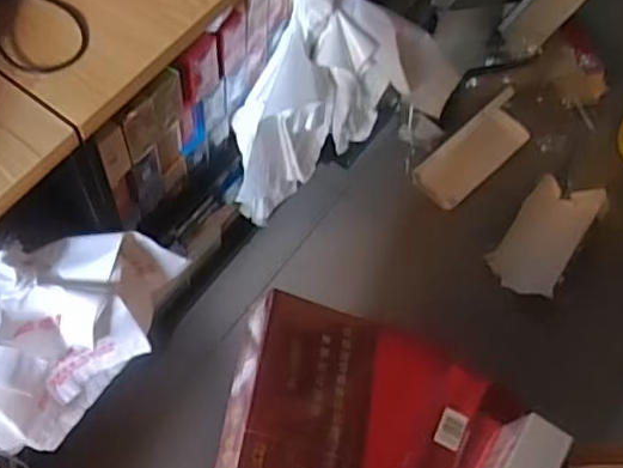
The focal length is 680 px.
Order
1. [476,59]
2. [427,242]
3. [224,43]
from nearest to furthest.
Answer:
[224,43]
[427,242]
[476,59]

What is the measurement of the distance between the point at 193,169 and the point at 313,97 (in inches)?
8.37

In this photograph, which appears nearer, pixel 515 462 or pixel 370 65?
pixel 515 462

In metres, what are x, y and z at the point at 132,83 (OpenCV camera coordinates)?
(-0.187, -0.157, 0.693)

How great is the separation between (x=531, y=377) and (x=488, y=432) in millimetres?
652

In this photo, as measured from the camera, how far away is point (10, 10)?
69.7 cm

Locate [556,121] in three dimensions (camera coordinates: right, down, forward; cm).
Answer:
(62.9, -29.1, 181.5)

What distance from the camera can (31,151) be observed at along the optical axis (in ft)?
2.075

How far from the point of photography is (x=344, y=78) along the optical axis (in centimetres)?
106.3

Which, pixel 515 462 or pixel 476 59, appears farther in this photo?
pixel 476 59

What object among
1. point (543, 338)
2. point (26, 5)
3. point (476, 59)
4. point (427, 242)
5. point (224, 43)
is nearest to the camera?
point (26, 5)

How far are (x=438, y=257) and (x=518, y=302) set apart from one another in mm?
204

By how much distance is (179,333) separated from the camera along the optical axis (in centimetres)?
140.2

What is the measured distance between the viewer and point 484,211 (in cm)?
161.3

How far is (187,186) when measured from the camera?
1.045 meters

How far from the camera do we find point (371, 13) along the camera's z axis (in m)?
1.048

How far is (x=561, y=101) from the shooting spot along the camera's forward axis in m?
1.813

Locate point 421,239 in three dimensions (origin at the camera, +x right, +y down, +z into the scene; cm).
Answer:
(25.7, 1.4, 164.1)

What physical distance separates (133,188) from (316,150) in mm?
449

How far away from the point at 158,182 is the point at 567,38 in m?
1.319

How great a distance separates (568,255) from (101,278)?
1.081 m

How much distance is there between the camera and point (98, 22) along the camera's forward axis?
716mm
